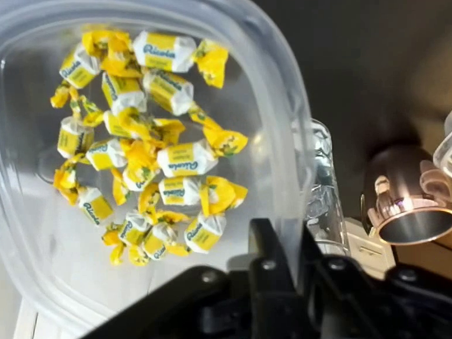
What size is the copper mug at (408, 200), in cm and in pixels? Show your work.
True span ≈ 12.0 cm
Edges: (391, 146), (422, 243)
Apparent span = √((422 - 391)² + (243 - 146)²) = 102 px
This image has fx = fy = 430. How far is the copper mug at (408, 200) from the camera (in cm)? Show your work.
Distance = focal length × true span / apparent span = 430 × 12.0 / 102 = 50.6 cm
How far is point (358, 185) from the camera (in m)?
0.59
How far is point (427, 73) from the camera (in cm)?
41.9
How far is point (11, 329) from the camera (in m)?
2.00
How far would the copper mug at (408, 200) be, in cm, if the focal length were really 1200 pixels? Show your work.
Distance = focal length × true span / apparent span = 1200 × 12.0 / 102 = 141.2 cm
